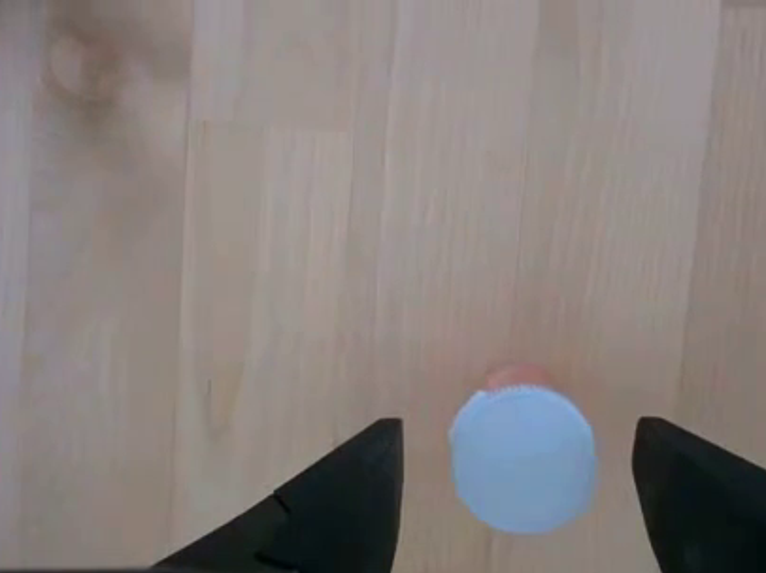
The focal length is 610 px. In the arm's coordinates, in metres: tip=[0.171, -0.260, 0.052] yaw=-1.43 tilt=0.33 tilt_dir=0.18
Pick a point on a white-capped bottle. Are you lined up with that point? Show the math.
White-capped bottle: at (523, 458)
Going straight down, the gripper lands at: (516, 451)
Gap right in the picture ≈ 0.001 m
Gap up in the picture ≈ -0.001 m
Picture right, in the arm's axes = (cos(yaw), sin(yaw)) = (cos(-1.43), sin(-1.43)) = (0.140, -0.990)
Picture up, in the arm's axes = (-sin(yaw), cos(yaw)) = (0.990, 0.140)
Move = gap right * picture right + gap up * picture up = 0.001 * (0.140, -0.990) + (-0.001) * (0.990, 0.140) = (-0.001, -0.001) m
Target = tip + move = (0.171, -0.260) + (-0.001, -0.001) = (0.170, -0.261) m
Distance to move = sqrt((-0.001)^2 + (-0.001)^2) = 0.001 m
Lined up (within 0.02 m)? 0.001 < 0.02, so yes
